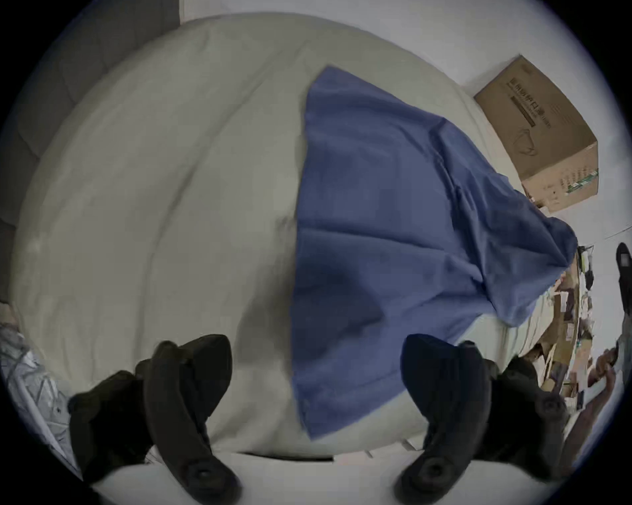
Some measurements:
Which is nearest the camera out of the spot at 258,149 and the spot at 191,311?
The spot at 191,311.
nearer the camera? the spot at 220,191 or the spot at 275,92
The spot at 220,191.
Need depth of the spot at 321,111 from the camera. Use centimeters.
13.8 cm.
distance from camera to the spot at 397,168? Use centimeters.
14.7 cm.
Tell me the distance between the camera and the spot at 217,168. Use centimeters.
10.6 cm.
